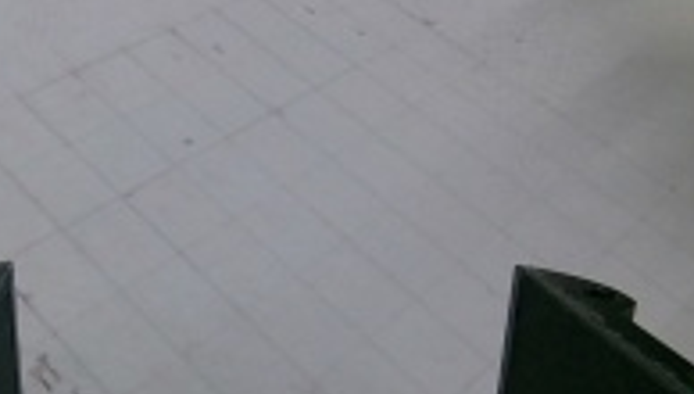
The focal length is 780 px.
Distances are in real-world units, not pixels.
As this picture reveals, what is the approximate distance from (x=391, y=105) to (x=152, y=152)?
0.268ft

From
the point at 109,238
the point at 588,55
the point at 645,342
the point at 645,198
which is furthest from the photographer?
the point at 588,55

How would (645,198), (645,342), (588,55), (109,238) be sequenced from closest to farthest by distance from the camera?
(645,342), (109,238), (645,198), (588,55)

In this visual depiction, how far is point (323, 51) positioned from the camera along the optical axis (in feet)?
0.884

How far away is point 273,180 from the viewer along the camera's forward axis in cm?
22.3

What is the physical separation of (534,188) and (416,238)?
0.048 m

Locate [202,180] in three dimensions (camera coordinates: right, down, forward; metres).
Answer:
(-0.040, -0.005, 0.215)

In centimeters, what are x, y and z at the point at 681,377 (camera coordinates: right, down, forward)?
(3.1, 1.8, 8.0)

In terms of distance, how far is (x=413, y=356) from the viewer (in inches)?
7.70

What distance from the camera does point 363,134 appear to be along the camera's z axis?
0.247 metres

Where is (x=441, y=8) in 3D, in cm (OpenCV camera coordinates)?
(3.2, -6.8, 30.6)

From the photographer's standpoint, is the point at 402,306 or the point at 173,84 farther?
the point at 173,84

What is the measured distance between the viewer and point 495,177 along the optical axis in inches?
9.82

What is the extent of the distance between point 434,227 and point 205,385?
0.281 ft

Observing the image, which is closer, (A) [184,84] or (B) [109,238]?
(B) [109,238]

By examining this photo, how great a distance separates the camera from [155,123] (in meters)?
0.225

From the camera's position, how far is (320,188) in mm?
226

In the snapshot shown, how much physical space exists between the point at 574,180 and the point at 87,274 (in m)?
0.153

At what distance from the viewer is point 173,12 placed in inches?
10.35

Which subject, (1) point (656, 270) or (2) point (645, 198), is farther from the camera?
(2) point (645, 198)

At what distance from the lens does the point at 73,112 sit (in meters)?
0.219

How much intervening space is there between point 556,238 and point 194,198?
4.12 inches

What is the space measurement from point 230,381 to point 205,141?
0.258 ft
